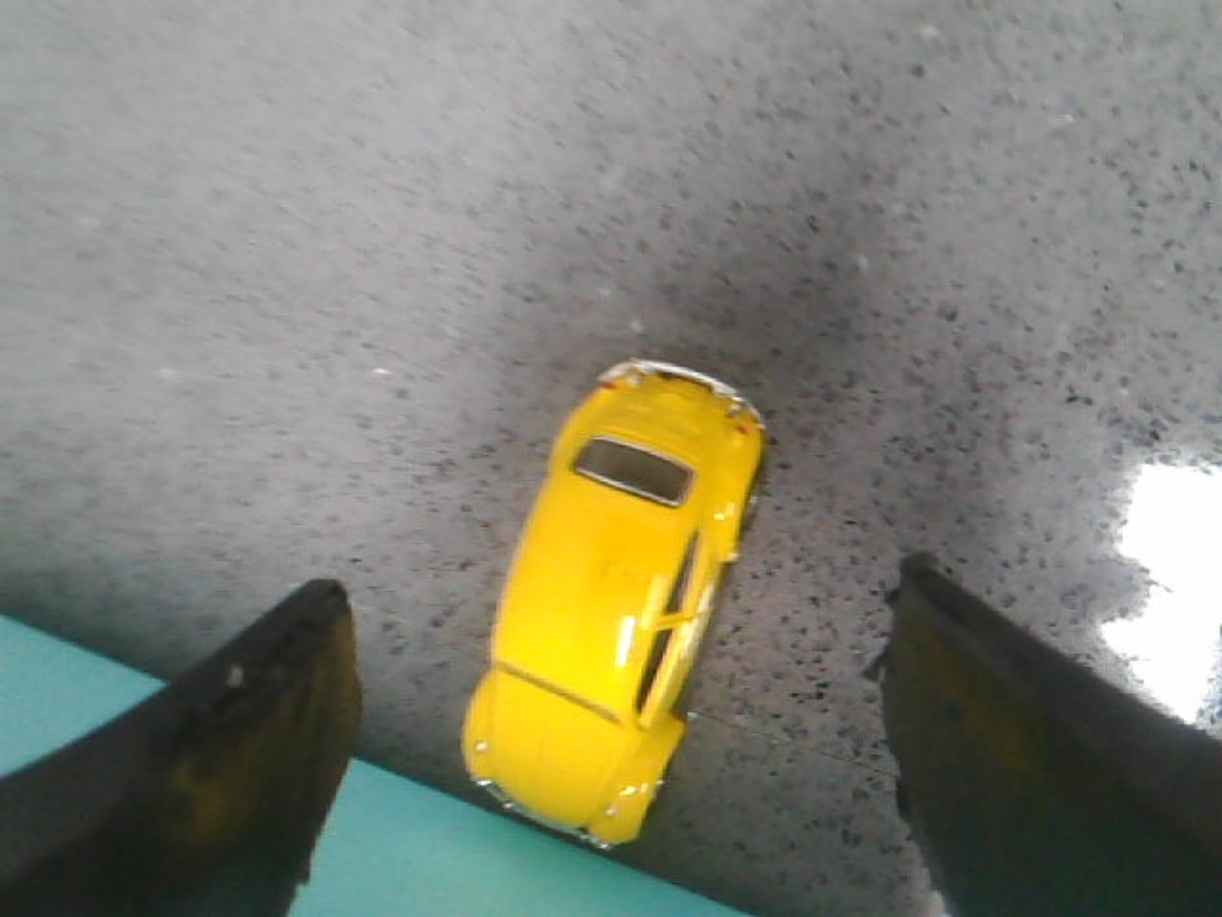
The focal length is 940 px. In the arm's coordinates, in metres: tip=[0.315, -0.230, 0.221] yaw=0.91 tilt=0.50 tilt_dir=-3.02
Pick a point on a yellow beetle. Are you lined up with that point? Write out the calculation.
Yellow beetle: pixel (631, 535)
Spot straight below the gripper: (760, 569)
Gap right in the picture: about -0.019 m
Gap up in the picture: about 0.011 m
Picture right, in the arm's axes = (cos(yaw), sin(yaw)) = (cos(0.91), sin(0.91)) = (0.614, 0.790)
Picture up, in the arm's axes = (-sin(yaw), cos(yaw)) = (-0.790, 0.614)
Move = gap right * picture right + gap up * picture up = -0.019 * (0.614, 0.790) + 0.011 * (-0.790, 0.614) = (-0.020, -0.008) m
Target = tip + move = (0.315, -0.230) + (-0.020, -0.008) = (0.295, -0.238) m
Distance to move = sqrt((-0.020)^2 + (-0.008)^2) = 0.022 m
Lined up (within 0.02 m)? 0.022 >= 0.02, so no
